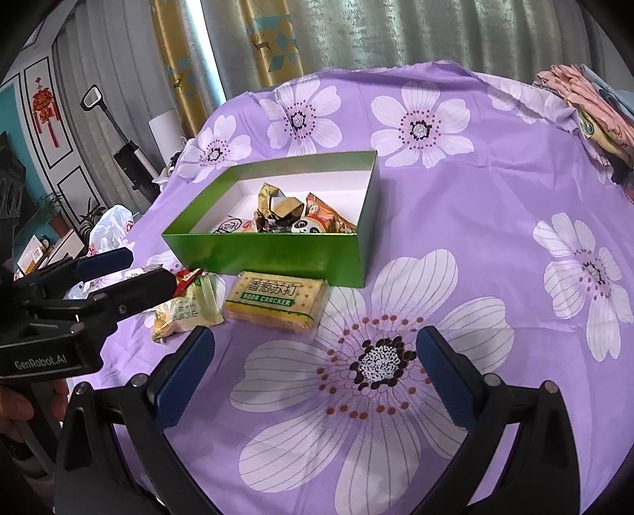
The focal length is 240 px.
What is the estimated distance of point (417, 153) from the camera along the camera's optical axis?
42.6 centimetres

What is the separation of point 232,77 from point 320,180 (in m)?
0.854

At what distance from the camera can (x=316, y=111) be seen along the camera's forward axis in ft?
1.615

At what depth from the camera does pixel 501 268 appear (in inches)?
8.12

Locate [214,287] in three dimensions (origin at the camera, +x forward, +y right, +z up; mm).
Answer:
(276, -125, -32)

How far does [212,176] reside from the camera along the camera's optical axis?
54.3cm

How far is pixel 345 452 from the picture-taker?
127mm

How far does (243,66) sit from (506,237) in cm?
108.1

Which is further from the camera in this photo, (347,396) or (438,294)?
(438,294)

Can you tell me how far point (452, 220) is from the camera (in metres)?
0.270

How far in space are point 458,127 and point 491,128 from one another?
0.073 meters

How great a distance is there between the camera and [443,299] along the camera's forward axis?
202 millimetres

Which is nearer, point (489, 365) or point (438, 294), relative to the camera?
point (489, 365)

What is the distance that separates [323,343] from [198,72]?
1.150 meters

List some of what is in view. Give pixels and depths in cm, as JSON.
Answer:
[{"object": "purple cloth", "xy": [455, 221], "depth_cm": 26.7}]

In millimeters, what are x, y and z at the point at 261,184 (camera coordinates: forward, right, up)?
(400, -98, 132)

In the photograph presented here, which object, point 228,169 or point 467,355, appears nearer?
point 467,355

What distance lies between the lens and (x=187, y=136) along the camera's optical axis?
1.039 m
